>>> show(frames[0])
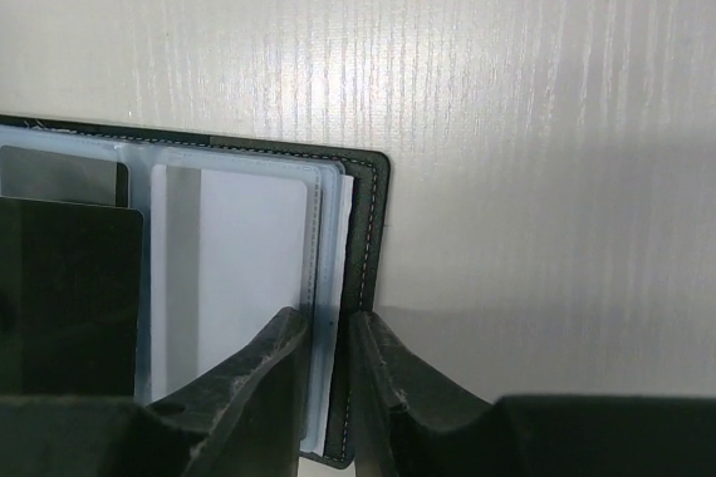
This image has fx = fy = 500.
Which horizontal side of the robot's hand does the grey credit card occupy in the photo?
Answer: Left.
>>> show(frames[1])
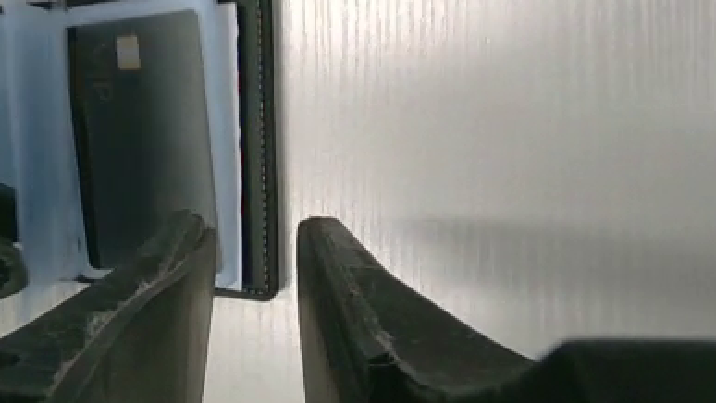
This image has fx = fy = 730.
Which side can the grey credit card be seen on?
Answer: Left.
